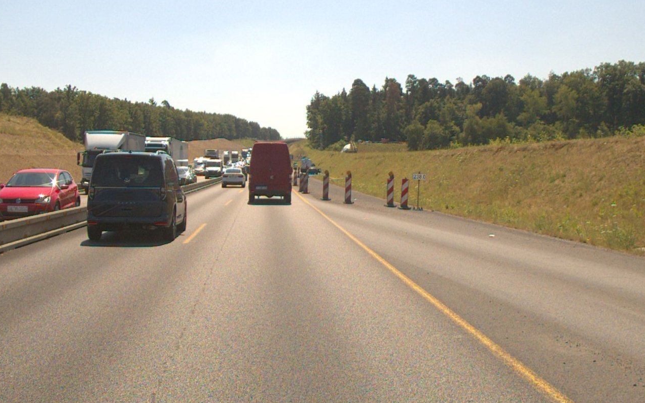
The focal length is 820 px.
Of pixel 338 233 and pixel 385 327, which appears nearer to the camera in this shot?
pixel 385 327

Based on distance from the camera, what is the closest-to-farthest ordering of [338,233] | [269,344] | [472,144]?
[269,344] → [338,233] → [472,144]

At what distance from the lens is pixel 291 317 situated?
851cm

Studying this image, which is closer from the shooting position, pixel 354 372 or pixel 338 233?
pixel 354 372

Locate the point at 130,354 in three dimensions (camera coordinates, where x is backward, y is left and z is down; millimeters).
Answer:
(-6762, 1590, 1205)

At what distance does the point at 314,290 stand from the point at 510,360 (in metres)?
4.14

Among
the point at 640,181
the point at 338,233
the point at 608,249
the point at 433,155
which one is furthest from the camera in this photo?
the point at 433,155

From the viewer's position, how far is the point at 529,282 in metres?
11.7

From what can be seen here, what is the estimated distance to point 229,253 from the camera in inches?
585

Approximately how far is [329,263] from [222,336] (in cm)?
585

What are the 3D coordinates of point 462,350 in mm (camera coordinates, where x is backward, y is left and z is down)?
(-7175, -1200, 1222)

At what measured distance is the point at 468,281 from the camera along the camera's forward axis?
11594 millimetres

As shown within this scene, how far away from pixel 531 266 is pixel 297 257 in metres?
3.90

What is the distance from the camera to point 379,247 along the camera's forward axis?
16.3 m

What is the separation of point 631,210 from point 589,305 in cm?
1625

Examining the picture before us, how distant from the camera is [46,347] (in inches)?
272

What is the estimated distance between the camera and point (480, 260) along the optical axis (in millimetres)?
14386

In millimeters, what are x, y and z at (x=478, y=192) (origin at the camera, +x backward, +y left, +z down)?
(-41125, -7741, -416)

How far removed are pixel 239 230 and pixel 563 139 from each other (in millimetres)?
24347

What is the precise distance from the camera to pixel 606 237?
19.7m

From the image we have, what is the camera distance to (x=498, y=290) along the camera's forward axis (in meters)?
10.8

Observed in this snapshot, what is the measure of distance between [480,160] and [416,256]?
35909mm

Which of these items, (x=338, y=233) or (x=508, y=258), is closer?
(x=508, y=258)
